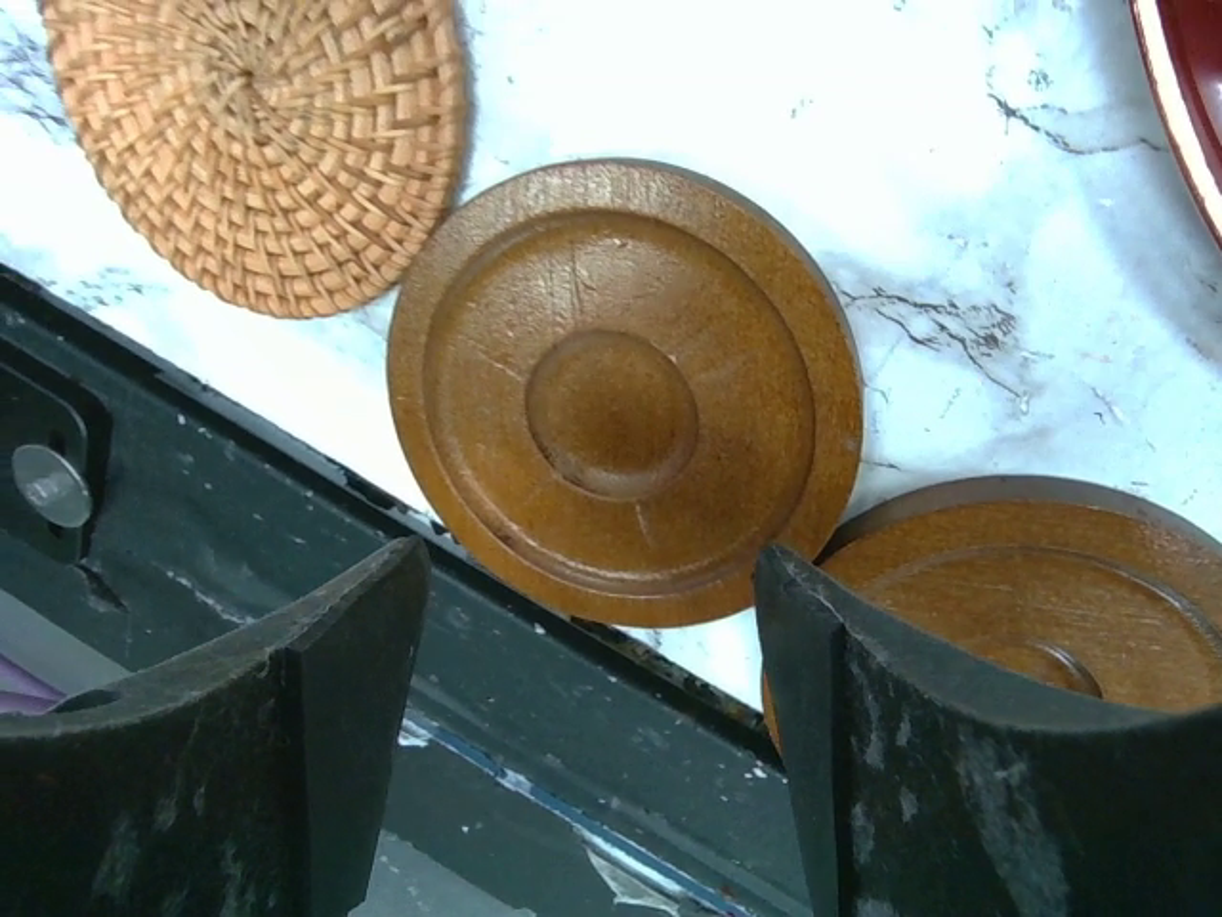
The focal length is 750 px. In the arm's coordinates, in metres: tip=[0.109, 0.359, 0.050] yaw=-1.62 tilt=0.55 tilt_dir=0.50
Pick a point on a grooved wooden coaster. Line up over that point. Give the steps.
Grooved wooden coaster: pixel (625, 386)
Where the gripper would land: (632, 496)
Offset right in the picture ≈ -0.002 m
Offset up in the picture ≈ 0.026 m
Picture right, in the arm's axes = (cos(yaw), sin(yaw)) = (cos(-1.62), sin(-1.62)) = (-0.049, -0.999)
Picture up, in the arm's axes = (-sin(yaw), cos(yaw)) = (0.999, -0.049)
Move = offset right * picture right + offset up * picture up = -0.002 * (-0.049, -0.999) + 0.026 * (0.999, -0.049) = (0.026, 0.001) m
New position = tip + move = (0.109, 0.359) + (0.026, 0.001) = (0.135, 0.360) m
Length of the move = sqrt(0.026^2 + 0.001^2) = 0.026 m
Lined up already (within 0.02 m)? 0.026 >= 0.02, so no
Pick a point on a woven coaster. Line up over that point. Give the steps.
Woven coaster: pixel (277, 142)
Where the gripper would land: (632, 496)
Offset right in the picture ≈ -0.082 m
Offset up in the picture ≈ 0.078 m
Picture right, in the arm's axes = (cos(yaw), sin(yaw)) = (cos(-1.62), sin(-1.62)) = (-0.049, -0.999)
Picture up, in the arm's axes = (-sin(yaw), cos(yaw)) = (0.999, -0.049)
Move = offset right * picture right + offset up * picture up = -0.082 * (-0.049, -0.999) + 0.078 * (0.999, -0.049) = (0.082, 0.078) m
New position = tip + move = (0.109, 0.359) + (0.082, 0.078) = (0.191, 0.437) m
Length of the move = sqrt(0.082^2 + 0.078^2) = 0.113 m
Lined up already (within 0.02 m)? 0.113 >= 0.02, so no
